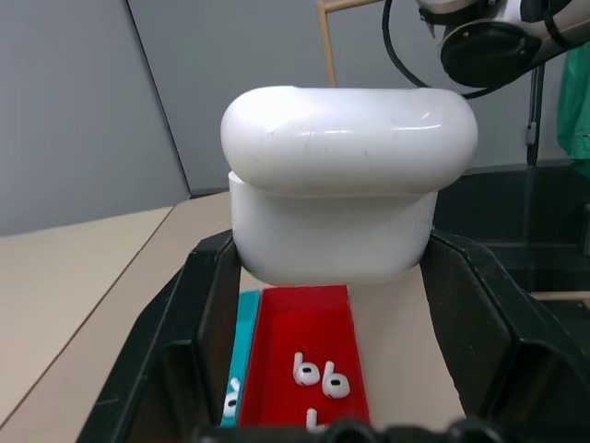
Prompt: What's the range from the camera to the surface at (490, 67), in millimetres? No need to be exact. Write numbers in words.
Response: Two hundred ninety-four millimetres.

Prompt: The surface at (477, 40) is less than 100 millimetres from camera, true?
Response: Nope.

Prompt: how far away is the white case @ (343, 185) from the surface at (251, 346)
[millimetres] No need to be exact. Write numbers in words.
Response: Two hundred fourteen millimetres.

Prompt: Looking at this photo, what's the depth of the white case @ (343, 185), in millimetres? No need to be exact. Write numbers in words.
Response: Sixty-eight millimetres.

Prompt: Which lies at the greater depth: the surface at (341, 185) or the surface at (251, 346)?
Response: The surface at (251, 346).

